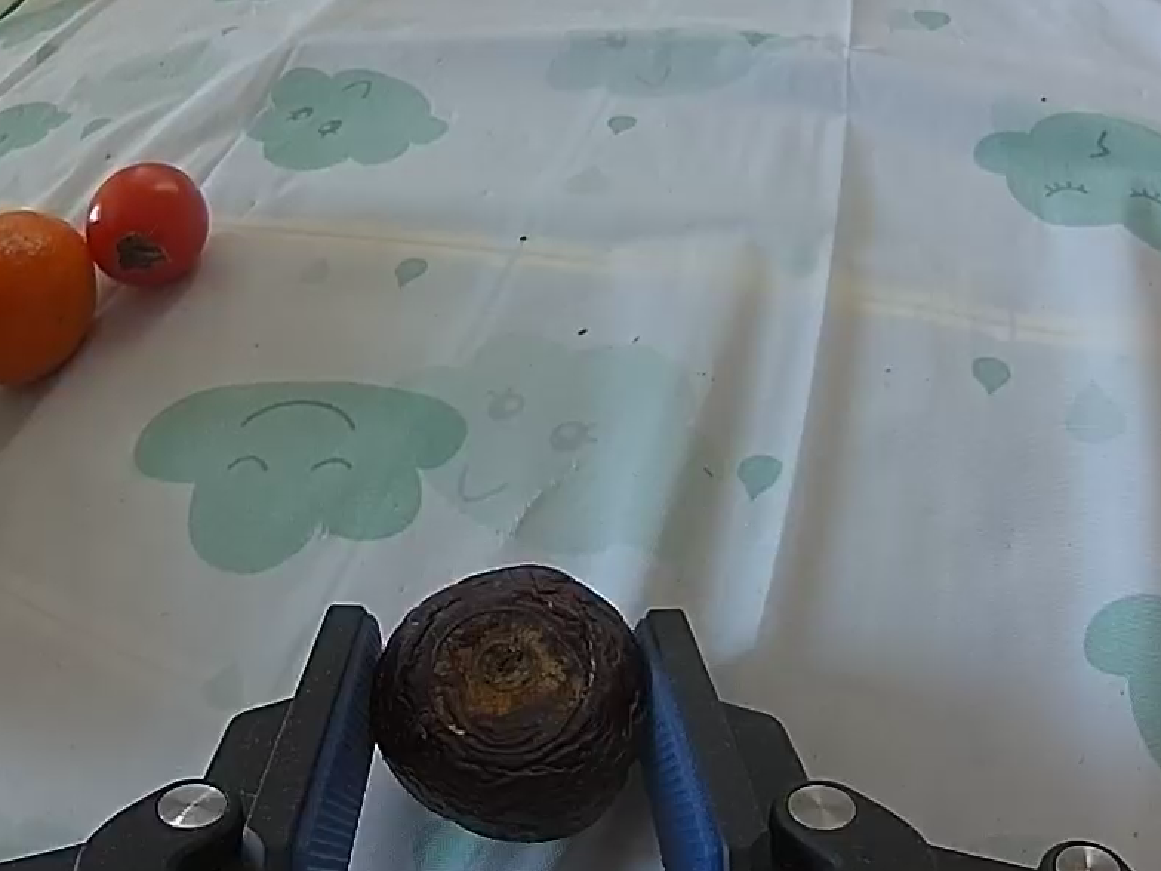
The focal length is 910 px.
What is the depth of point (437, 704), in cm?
10.6
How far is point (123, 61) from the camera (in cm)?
32.6
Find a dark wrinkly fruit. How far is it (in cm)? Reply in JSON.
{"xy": [508, 692], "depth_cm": 10.6}
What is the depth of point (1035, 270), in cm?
16.3
